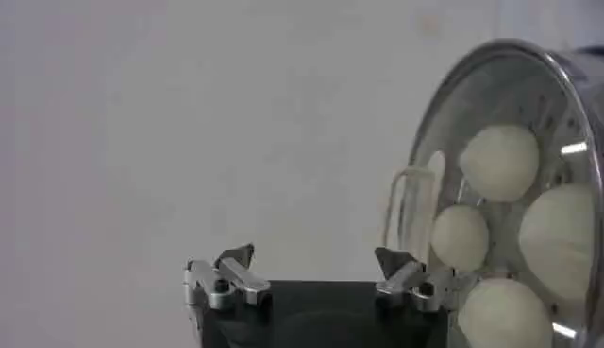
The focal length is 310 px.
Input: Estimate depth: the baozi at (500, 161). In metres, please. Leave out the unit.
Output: 0.27
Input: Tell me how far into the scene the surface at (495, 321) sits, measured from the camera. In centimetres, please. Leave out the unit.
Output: 25
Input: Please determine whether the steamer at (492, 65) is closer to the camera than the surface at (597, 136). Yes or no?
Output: No.
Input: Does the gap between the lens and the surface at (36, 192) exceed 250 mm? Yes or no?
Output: Yes.
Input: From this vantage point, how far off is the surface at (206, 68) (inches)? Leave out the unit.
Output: 24
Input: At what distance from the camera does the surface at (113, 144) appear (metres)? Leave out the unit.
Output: 0.59
